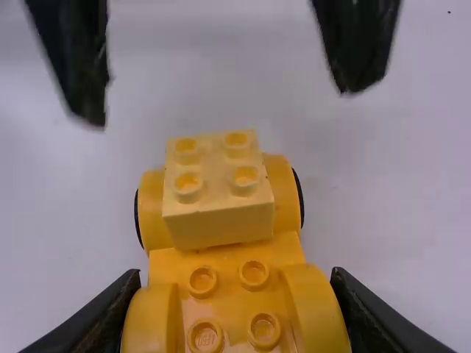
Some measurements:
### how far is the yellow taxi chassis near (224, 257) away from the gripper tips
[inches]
0.4

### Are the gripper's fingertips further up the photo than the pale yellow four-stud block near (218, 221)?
no

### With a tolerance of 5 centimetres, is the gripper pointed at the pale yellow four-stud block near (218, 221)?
yes

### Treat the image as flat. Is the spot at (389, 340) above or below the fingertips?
below

